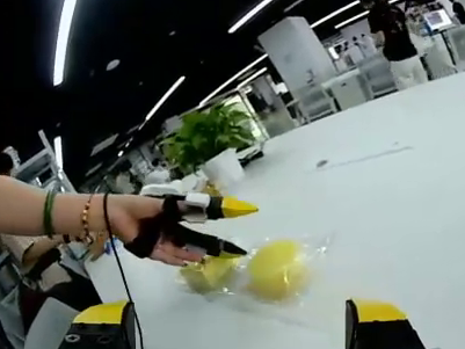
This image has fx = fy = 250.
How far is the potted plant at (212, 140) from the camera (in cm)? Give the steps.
True size ≈ 27.3 cm
Opposite edges: (183, 118), (238, 161)
Size in pixels = √((238 − 183)² + (161 − 118)²) = 70 px
Depth = focal length × true size / size in pixels = 250 × 27.3 / 70 = 97.5 cm
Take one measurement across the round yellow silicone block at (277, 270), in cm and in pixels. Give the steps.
True size ≈ 7.4 cm
Opposite edges: (249, 277), (305, 264)
Size in pixels = √((305 − 249)² + (277 − 264)²) = 57 px
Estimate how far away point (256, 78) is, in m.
5.410
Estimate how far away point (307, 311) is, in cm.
24.9
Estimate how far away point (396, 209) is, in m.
0.302
